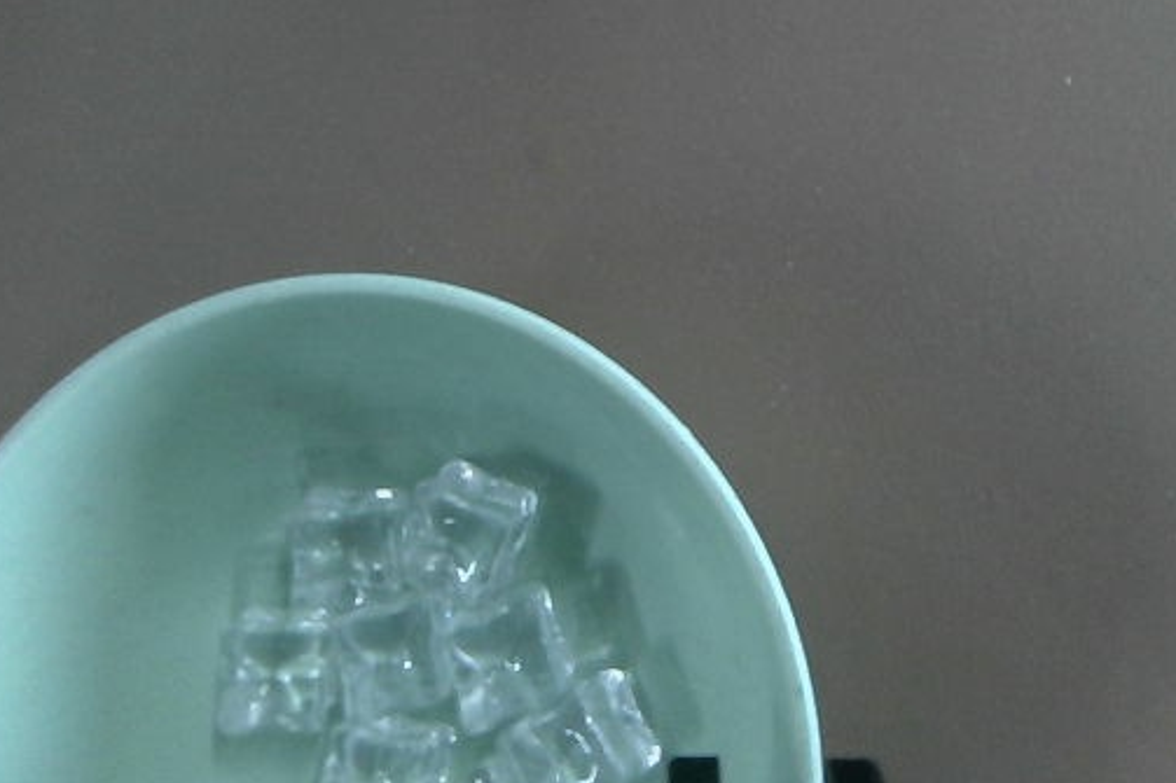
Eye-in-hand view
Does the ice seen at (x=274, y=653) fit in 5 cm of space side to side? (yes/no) yes
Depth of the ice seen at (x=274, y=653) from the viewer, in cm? Depth: 19.4 cm.
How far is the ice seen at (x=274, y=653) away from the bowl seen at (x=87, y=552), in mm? The distance is about 37 mm.
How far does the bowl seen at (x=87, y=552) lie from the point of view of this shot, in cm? It's 17.6 cm away.
